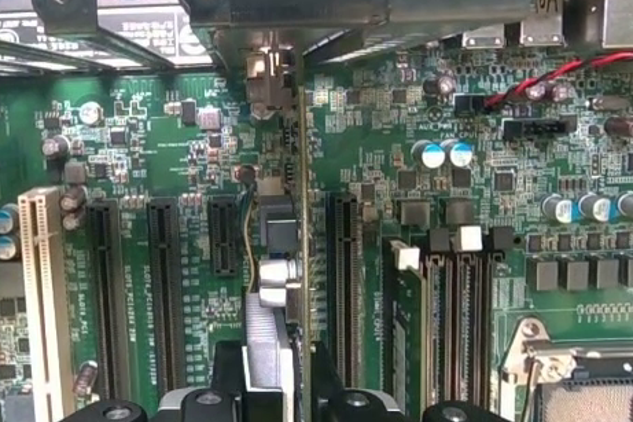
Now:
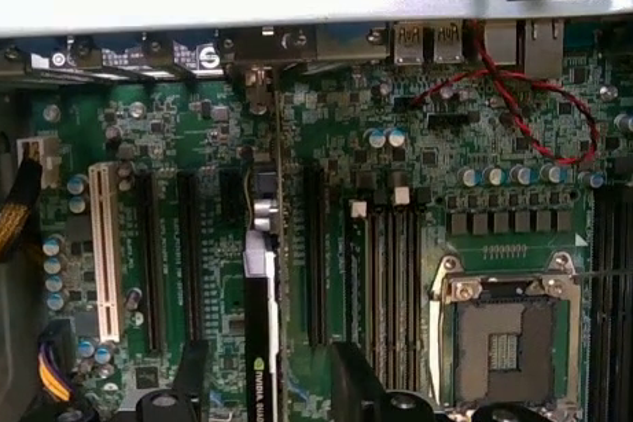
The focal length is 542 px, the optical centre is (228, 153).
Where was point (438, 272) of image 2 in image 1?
[514, 341]
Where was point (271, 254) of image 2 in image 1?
[288, 353]
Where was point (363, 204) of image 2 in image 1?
[414, 250]
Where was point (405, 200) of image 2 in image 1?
[475, 244]
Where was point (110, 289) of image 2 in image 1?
[51, 366]
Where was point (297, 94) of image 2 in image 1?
[318, 91]
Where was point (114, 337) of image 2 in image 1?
out of view
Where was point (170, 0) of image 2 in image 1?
out of view
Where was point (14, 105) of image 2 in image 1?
out of view
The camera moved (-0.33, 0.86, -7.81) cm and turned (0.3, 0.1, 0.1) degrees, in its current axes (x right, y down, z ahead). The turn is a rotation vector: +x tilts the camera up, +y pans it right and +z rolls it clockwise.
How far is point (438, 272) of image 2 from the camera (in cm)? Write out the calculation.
Match in image 1: (514, 341)
Lens distortion: small
Corrected for the turn = (514, 341) rotated by (-0.3, -0.1, -0.1) degrees = (514, 344)
Disparity in x = 514 - 438 = 76 px
Pixels from centre = 514 - 228 = 286 px
Depth = (focal length * move right - pixels from centre * move ahead) / disparity = (542 * (-0.33) - 286 * (-7.81)) / 76 = (-178.86 - (-2233.66)) / 76 = 2054.8 / 76 = 27.0 cm
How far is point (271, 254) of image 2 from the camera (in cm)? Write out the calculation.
Match in image 1: (288, 353)
Lens distortion: small
Corrected for the turn = (288, 353) rotated by (-0.3, -0.1, -0.1) degrees = (288, 356)
Disparity in y = 356 - 254 = 102 px
Pixels from centre = 356 - 153 = 203 px
Depth = (focal length * move down - pixels from centre * move ahead) / disparity = (542 * 0.86 - 203 * (-7.81)) / 102 = (466.12 - (-1585.43)) / 102 = 2051.55 / 102 = 20.1 cm
